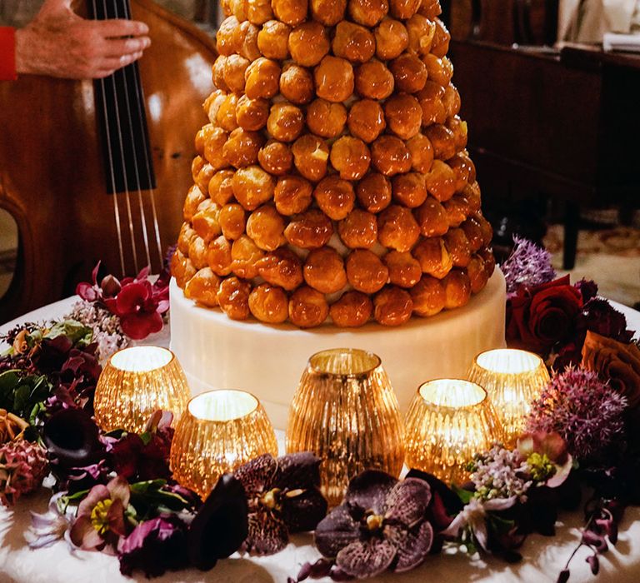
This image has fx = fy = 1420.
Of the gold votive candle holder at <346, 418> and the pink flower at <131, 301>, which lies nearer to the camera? gold votive candle holder
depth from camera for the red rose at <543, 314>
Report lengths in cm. 136.3
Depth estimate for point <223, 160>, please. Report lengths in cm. 126.5
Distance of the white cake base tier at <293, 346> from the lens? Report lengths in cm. 123.2
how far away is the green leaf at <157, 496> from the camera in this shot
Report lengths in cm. 110.8
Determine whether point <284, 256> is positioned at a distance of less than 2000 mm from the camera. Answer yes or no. Yes.
